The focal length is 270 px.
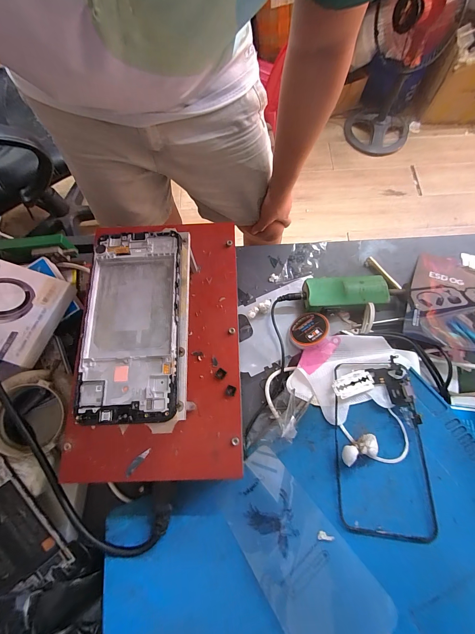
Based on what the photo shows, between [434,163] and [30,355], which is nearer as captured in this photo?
[30,355]

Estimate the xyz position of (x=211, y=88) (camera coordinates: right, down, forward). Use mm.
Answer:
(-41, -364, 436)

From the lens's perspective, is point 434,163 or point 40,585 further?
point 434,163

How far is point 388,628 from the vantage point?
186 millimetres

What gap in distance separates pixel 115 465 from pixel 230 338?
151 millimetres

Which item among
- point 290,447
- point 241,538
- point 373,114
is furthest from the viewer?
point 373,114

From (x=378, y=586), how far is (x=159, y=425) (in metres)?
0.20

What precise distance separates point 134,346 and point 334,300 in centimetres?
23.5

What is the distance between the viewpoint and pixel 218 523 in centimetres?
26.1

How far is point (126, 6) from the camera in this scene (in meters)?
0.20

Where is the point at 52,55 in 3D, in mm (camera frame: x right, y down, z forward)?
(-154, -217, 227)

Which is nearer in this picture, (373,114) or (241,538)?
(241,538)

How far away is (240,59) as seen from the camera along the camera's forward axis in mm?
432

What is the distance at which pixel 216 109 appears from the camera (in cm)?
44.9

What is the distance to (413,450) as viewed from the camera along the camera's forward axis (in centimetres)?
24.8

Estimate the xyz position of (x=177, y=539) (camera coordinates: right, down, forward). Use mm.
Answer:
(-55, 206, 253)

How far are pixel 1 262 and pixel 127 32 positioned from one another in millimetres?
272

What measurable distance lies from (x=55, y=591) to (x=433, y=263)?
55.4cm

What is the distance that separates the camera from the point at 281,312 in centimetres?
36.0

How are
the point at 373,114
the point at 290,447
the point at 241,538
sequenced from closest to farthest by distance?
1. the point at 241,538
2. the point at 290,447
3. the point at 373,114

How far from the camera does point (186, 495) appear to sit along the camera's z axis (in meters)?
0.28

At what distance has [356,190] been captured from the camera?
4.520 ft

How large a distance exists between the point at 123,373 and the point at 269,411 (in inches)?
7.08
